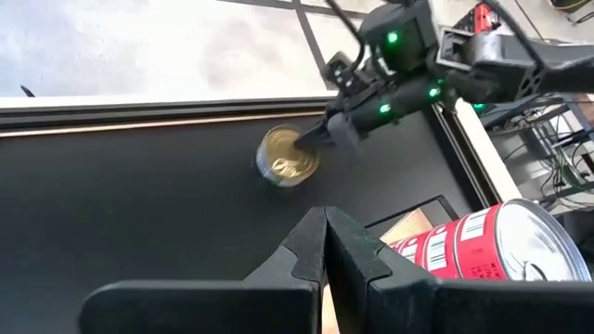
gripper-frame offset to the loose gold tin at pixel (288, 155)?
2.7 centimeters left, then 7.6 centimeters down, then 32.6 centimeters forward.

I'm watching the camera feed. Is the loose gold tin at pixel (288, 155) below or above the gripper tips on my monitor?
Above.

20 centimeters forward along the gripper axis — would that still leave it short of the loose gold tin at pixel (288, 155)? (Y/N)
Y.

